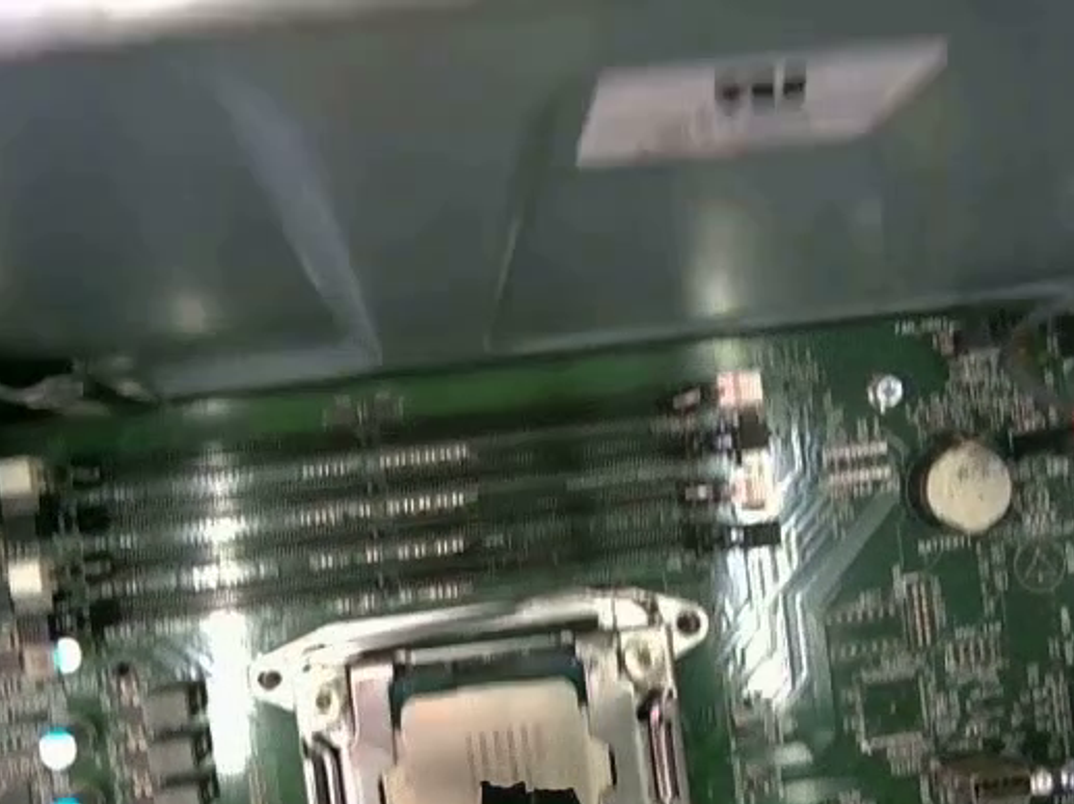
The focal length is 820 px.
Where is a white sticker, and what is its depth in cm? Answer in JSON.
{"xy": [715, 109], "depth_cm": 7.6}
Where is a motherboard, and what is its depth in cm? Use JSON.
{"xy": [171, 665], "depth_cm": 18.5}
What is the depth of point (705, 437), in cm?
18.1
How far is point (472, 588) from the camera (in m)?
0.186
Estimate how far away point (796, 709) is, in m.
0.191
